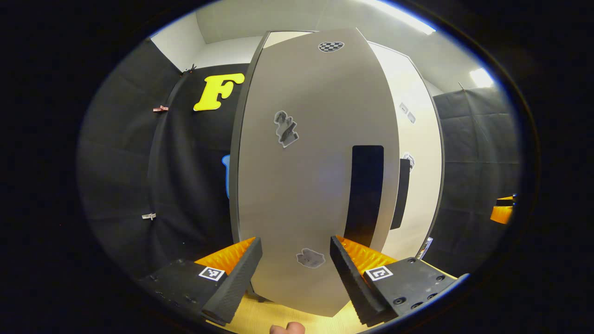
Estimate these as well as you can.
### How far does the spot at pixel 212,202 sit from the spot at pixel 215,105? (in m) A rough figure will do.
0.65

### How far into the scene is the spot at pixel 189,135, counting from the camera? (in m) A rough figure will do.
0.68

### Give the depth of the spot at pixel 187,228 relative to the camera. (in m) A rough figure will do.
0.64

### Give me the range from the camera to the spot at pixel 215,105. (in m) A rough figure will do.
0.73

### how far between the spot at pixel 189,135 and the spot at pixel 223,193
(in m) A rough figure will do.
0.44

